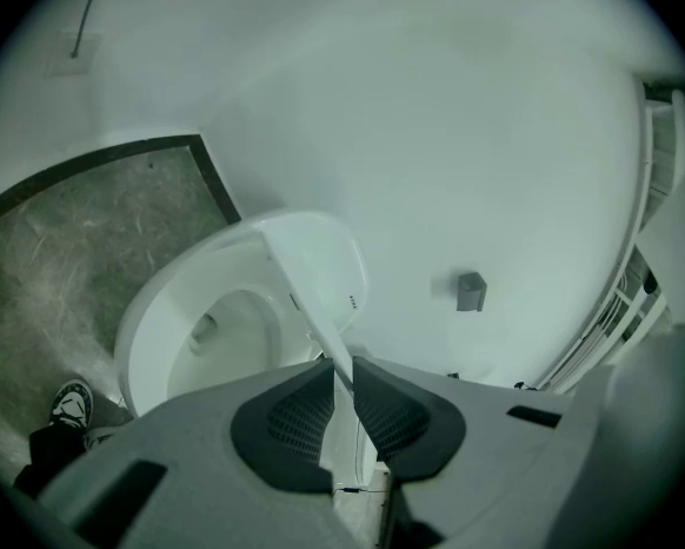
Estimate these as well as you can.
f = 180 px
From where the camera sits, does the lid at x=310, y=276 lie nearer than the point at x=267, y=288?
Answer: no
How far off is the point at x=363, y=259 from the lid at x=310, y=276? Use mm. Digits only.
Answer: 158
Is the distance from the camera to the point at x=361, y=126 smaller than the distance from the camera to the point at x=200, y=174?
Answer: yes
Looking at this photo, what's the depth of the point at x=200, y=132? Use mm. Digits only.
Answer: 505
Kindly provide the distance between the point at x=200, y=174 and the point at x=267, y=288. Use mm. Digits only.
Answer: 731
How much distance lies between the point at x=206, y=335 and the point at x=321, y=301, point to point? Use mm. Digits only.
Answer: 364
